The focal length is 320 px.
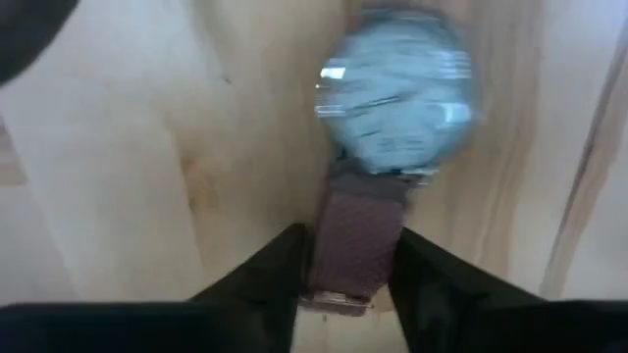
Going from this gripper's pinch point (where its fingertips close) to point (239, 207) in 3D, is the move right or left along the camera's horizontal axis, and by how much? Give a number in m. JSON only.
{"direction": "left", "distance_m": 0.033}

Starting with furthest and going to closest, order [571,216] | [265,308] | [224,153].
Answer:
[571,216]
[224,153]
[265,308]

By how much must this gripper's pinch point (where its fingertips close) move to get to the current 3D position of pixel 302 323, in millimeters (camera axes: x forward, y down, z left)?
(12, 36, 15)

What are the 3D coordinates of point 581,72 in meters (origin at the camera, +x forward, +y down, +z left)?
(0.093, -0.032, -0.078)

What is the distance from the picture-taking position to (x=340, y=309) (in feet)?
0.30

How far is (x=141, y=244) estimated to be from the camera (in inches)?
3.88

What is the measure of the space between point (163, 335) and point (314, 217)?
67 mm

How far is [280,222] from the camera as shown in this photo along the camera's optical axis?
10.1cm

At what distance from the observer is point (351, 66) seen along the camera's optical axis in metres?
0.07

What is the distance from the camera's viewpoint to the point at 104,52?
0.248 ft

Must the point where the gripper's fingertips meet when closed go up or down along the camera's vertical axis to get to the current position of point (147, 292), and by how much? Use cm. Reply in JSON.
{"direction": "down", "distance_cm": 1.9}

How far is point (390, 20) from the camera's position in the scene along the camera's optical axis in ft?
0.23

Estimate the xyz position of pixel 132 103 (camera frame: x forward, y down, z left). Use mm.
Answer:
(81, -20, 47)

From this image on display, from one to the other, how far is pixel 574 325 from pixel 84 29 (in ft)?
0.35

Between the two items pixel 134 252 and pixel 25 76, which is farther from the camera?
pixel 134 252

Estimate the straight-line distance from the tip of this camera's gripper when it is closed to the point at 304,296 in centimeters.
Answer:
2.8

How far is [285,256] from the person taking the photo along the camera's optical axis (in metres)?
0.08

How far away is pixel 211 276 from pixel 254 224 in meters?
0.03

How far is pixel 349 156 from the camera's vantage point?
8.5cm

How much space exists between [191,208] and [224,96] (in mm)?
35

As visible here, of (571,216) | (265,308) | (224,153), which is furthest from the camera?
(571,216)

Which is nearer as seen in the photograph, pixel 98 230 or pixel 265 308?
pixel 265 308

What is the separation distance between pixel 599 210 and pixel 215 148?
13.7 centimetres

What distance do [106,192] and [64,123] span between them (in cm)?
2.1

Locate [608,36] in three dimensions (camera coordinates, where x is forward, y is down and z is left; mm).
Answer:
(90, -41, -83)

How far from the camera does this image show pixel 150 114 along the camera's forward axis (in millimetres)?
83
